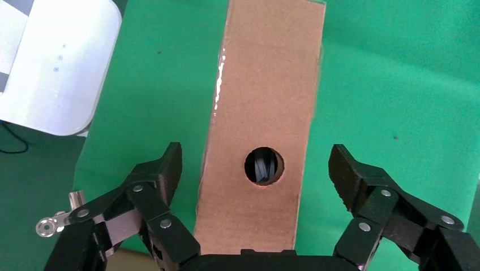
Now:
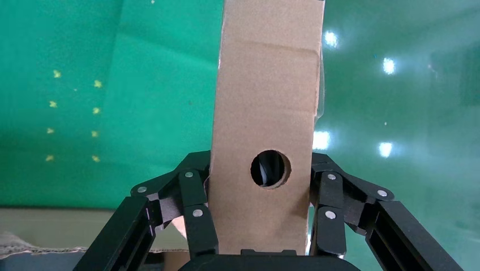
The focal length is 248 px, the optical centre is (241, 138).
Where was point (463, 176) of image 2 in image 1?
out of view
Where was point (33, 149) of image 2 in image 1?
[185, 188]
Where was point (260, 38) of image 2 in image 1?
moved
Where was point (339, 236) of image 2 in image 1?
on the gripper
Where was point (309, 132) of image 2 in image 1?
moved
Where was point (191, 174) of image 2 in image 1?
on the gripper
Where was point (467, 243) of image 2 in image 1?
out of view
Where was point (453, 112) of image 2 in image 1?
out of view
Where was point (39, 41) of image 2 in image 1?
[204, 52]
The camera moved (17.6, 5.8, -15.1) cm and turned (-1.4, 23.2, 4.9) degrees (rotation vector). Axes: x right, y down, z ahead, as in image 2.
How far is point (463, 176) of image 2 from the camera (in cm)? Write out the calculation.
Match in image 1: out of view, so can't triangulate
Depth by eye ≈ 95.0 cm
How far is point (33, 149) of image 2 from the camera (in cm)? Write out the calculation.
Match in image 1: (185, 188)
Lens distortion: small
Corrected for the turn = (185, 188) rotated by (1.4, -23.2, -4.9) degrees = (68, 201)
Parallax in y = 201 - 149 = 52 px
Pixels from centre = 201 - 138 = 63 px
Depth = (focal length · move down - pixels from centre · move ahead) / parallax = (248 · 5.8 - 63 · (-15.1)) / 52 = (1438.4 - (-951.3)) / 52 = 2389.7 / 52 = 46.0 cm
